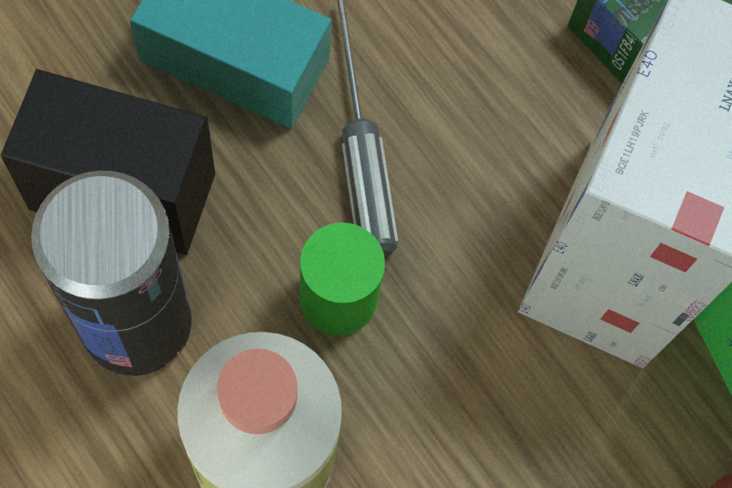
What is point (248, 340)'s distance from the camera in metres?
0.539

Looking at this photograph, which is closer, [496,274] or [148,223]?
[148,223]

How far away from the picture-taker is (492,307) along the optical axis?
655 millimetres

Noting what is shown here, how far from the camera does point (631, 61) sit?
676 millimetres

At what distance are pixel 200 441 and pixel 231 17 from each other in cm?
22.8

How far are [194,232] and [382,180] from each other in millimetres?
96

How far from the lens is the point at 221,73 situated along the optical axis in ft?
2.152

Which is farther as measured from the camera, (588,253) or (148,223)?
(588,253)

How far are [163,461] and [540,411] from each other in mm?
180

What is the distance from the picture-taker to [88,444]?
62.2 centimetres

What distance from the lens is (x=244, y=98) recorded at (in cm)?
67.1

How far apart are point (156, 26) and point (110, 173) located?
0.471 ft

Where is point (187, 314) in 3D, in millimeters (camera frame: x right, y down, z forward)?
(-83, 33, 619)

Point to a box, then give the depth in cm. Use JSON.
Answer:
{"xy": [113, 139], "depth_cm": 59.8}

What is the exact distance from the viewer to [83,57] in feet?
2.255

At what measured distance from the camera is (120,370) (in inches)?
24.49

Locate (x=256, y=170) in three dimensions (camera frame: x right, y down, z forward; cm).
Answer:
(-5.5, -3.7, 67.2)

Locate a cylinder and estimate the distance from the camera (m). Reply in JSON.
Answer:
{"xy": [340, 277], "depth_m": 0.598}

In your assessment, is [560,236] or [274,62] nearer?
[560,236]
